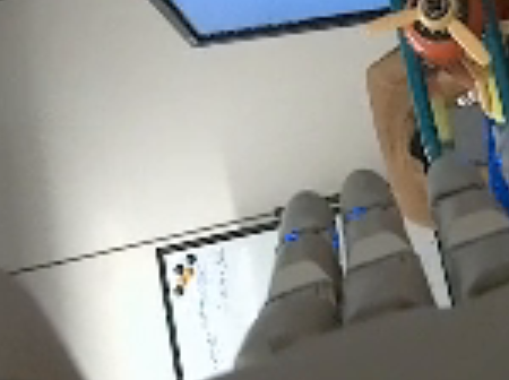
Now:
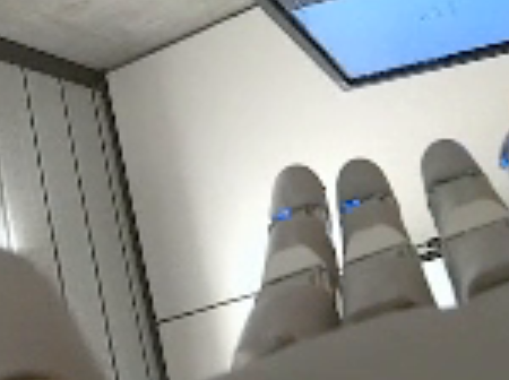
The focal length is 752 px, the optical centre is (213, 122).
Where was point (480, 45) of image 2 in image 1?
[328, 14]
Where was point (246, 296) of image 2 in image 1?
[103, 254]
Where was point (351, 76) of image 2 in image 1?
[200, 33]
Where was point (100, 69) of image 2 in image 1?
out of view
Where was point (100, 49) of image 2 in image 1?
out of view
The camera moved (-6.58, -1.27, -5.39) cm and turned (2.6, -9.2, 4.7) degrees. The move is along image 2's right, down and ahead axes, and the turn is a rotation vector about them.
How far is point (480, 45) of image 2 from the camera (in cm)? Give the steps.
Same point in image 1: (328, 14)
Lens distortion: small, but non-square pixels can throw off triangulation
Depth ~ 110.1 cm
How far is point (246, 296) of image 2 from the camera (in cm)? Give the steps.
Same point in image 1: (103, 254)
Lens distortion: small, but non-square pixels can throw off triangulation
Depth ~ 244.7 cm
